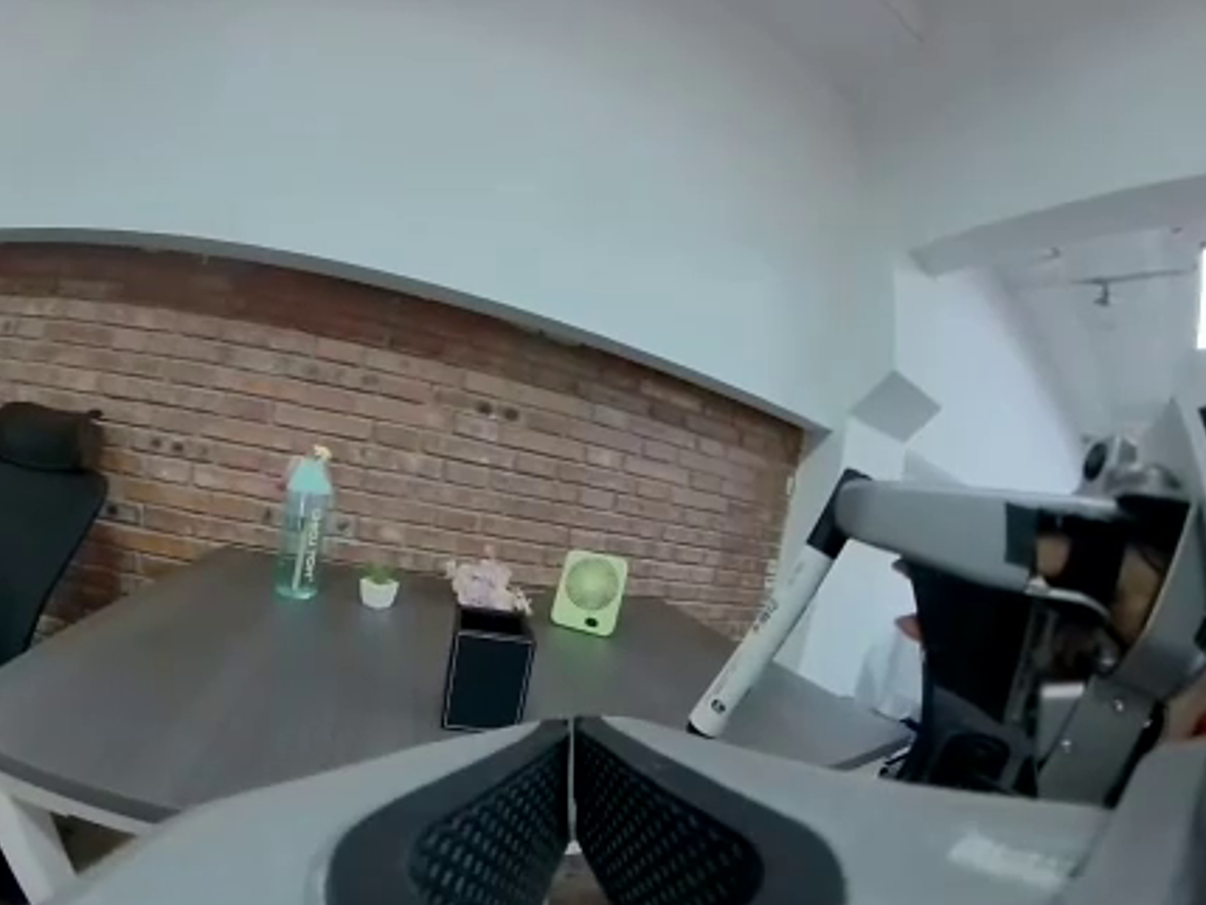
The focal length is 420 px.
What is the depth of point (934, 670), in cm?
15.3
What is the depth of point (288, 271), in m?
0.84
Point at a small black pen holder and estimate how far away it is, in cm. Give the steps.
Pixel: (493, 645)
Endpoints: (447, 666), (528, 677)
Apparent size = √((528 - 447)² + (677 - 666)²) = 82 px
Actual size ≈ 8.9 cm
Depth = focal length × actual size / apparent size = 420 × 8.9 / 82 = 45.6 cm
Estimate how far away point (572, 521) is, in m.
1.19
